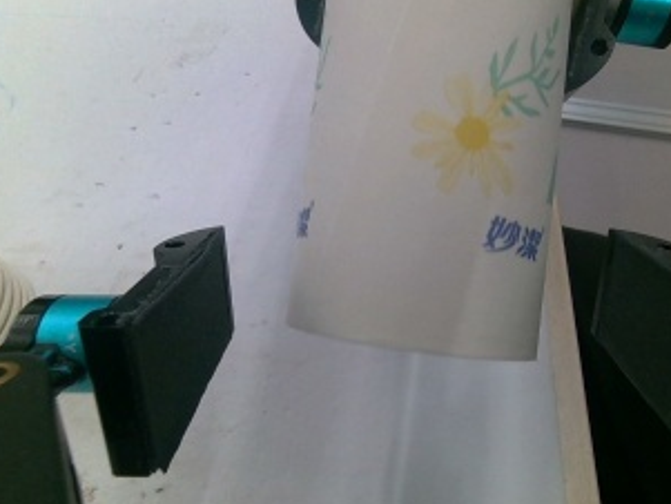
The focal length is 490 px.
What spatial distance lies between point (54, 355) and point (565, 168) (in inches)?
43.86

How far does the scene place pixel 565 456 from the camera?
17.2cm

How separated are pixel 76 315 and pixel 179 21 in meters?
0.318

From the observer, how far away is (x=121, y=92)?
302 millimetres

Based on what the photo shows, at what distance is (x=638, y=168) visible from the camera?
3.315 feet

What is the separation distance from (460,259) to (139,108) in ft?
0.836

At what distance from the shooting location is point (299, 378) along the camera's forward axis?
0.643 ft

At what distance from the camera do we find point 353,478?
0.174 metres

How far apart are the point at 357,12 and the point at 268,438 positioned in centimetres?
14.9

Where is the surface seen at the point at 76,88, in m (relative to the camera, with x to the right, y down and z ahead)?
(-0.158, -0.101, 0.307)

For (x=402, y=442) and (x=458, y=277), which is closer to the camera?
(x=458, y=277)

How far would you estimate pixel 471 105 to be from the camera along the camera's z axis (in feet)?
0.325

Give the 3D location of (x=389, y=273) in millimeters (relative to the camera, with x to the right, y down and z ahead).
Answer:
(11, 4, 100)

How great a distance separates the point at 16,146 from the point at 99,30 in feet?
0.368

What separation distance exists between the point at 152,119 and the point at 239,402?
0.178 meters

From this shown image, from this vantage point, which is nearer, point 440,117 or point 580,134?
point 440,117

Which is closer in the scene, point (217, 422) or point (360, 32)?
point (360, 32)

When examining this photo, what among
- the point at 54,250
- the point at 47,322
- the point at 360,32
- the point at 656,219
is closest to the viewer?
the point at 47,322

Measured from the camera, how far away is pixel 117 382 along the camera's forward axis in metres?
0.074

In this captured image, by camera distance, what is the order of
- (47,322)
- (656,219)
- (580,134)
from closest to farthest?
(47,322) < (656,219) < (580,134)

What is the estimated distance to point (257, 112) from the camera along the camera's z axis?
11.19 inches

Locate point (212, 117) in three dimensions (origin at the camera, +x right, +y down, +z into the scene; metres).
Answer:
(-0.070, -0.078, 0.285)

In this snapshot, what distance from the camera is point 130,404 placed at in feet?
0.247
